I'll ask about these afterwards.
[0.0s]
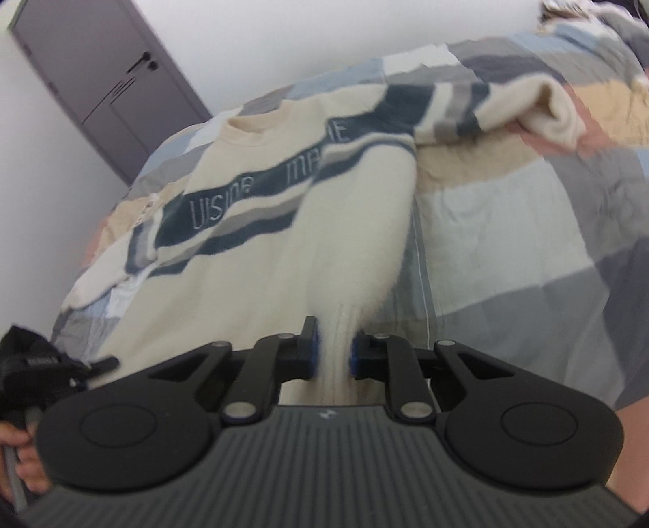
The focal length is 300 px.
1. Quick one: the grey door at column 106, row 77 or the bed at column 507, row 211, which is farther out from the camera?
The grey door
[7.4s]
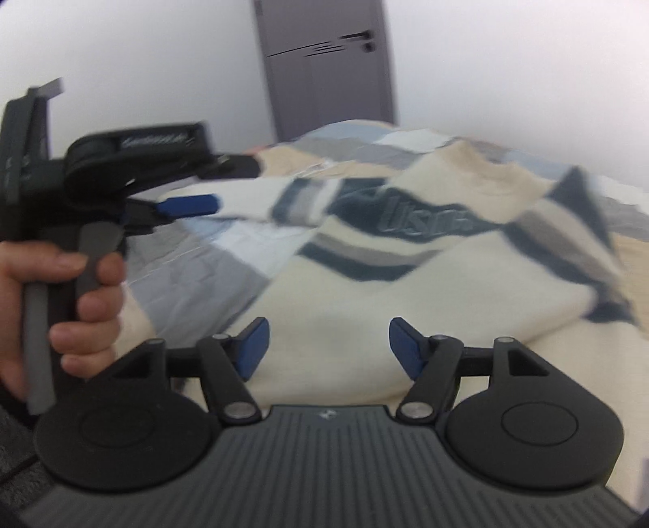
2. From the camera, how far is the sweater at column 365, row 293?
30.4 cm
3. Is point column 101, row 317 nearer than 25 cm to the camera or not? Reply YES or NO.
YES
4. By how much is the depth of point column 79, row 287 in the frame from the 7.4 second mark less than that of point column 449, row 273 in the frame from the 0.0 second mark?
13.5 cm
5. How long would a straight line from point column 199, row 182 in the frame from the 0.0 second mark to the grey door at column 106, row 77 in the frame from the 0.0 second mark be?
142.1 cm
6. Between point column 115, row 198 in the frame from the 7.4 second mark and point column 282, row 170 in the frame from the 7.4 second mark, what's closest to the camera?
Point column 115, row 198 in the frame from the 7.4 second mark
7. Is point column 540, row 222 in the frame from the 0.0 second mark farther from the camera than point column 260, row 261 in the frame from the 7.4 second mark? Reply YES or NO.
NO
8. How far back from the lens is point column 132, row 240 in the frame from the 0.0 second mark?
56.6 cm
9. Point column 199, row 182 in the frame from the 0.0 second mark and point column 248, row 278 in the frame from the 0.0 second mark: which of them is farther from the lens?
Point column 199, row 182 in the frame from the 0.0 second mark
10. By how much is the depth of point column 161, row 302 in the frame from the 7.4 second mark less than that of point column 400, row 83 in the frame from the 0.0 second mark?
16.3 cm
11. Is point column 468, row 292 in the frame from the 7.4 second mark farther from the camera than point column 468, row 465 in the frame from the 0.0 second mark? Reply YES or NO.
YES
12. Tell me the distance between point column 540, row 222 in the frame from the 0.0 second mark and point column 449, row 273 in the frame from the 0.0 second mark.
11.3 cm
